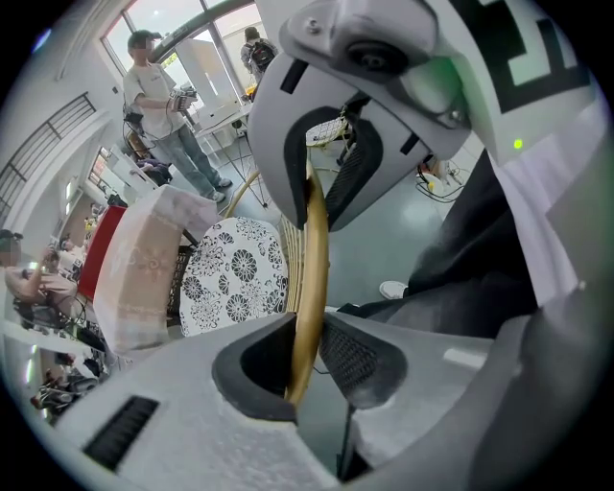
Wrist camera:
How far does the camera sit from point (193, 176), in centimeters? ~107.3 centimeters
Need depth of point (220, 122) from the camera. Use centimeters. ~62.6 centimeters
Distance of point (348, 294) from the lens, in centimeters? ~76.3 centimeters
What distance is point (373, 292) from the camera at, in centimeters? ~73.9 centimeters
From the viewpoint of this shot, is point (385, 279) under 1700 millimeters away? yes
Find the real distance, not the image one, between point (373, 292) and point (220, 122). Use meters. ~1.324 meters
